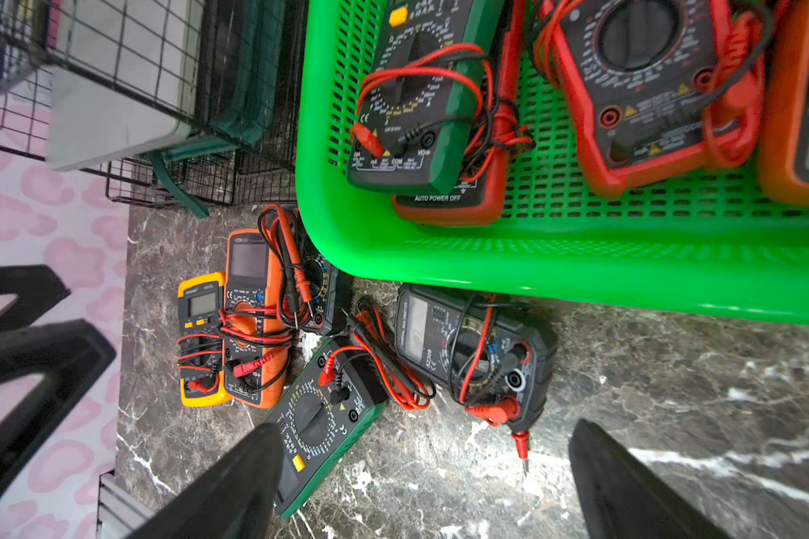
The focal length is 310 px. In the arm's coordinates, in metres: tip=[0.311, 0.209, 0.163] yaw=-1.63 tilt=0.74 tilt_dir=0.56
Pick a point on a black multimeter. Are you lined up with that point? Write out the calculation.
Black multimeter: at (511, 374)
Going straight down, the gripper lands at: (502, 380)
Gap right in the image ≈ 0.003 m
Gap up in the image ≈ 0.001 m
Image right, in the arm's axes = (cos(yaw), sin(yaw)) = (cos(-1.63), sin(-1.63)) = (-0.059, -0.998)
Image up, in the arm's axes = (-sin(yaw), cos(yaw)) = (0.998, -0.059)
Move = gap right × image right + gap up × image up = 0.003 × (-0.059, -0.998) + 0.001 × (0.998, -0.059) = (0.001, -0.003) m
New position = tip + move = (0.311, 0.209) + (0.001, -0.003) = (0.312, 0.206) m
Distance to move = √(0.001² + (-0.003)²) = 0.003 m
Lined up (within 0.02 m)? 0.003 < 0.02, so yes
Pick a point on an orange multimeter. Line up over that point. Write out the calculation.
Orange multimeter: at (256, 335)
Going straight down, the gripper lands at: (502, 380)
Gap right in the image ≈ -0.242 m
Gap up in the image ≈ 0.012 m
Image right, in the arm's axes = (cos(yaw), sin(yaw)) = (cos(-1.63), sin(-1.63)) = (-0.059, -0.998)
Image up, in the arm's axes = (-sin(yaw), cos(yaw)) = (0.998, -0.059)
Move = gap right × image right + gap up × image up = -0.242 × (-0.059, -0.998) + 0.012 × (0.998, -0.059) = (0.026, 0.241) m
New position = tip + move = (0.311, 0.209) + (0.026, 0.241) = (0.337, 0.450) m
Distance to move = √(0.026² + 0.241²) = 0.242 m
Lined up to begin with (within 0.02 m)? 0.242 ≥ 0.02, so no
